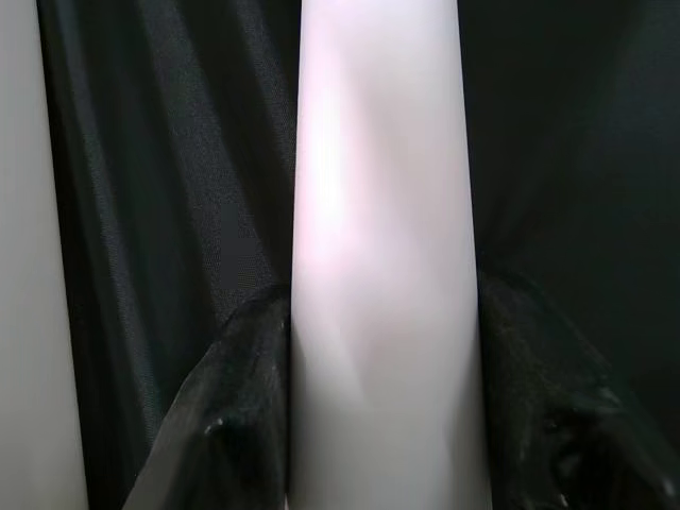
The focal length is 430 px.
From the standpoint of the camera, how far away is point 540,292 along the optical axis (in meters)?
0.076

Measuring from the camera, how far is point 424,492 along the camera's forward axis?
0.216ft

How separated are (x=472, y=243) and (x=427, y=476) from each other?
41 millimetres

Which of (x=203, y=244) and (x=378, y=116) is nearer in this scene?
(x=378, y=116)

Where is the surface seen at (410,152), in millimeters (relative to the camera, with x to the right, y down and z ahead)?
(11, -16, 73)

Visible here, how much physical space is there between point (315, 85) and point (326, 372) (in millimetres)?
52

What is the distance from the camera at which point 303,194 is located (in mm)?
81

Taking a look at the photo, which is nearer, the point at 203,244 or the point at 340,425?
the point at 340,425

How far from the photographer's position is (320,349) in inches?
2.81

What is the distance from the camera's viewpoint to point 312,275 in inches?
2.96

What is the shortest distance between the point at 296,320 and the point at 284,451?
0.021 m

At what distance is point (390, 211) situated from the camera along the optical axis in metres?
0.072

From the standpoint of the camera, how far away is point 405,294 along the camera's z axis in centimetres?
6.9

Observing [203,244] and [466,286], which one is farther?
[203,244]

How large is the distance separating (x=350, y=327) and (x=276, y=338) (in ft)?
0.040

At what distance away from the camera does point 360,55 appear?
2.99 inches

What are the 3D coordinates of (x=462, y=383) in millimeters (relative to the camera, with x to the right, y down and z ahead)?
(19, 22, 70)

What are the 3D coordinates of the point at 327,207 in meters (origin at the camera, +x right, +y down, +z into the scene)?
(-0.003, -0.007, 0.076)

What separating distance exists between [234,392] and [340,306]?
0.85 inches

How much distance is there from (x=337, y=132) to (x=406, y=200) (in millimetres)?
18

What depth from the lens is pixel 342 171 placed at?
0.075m
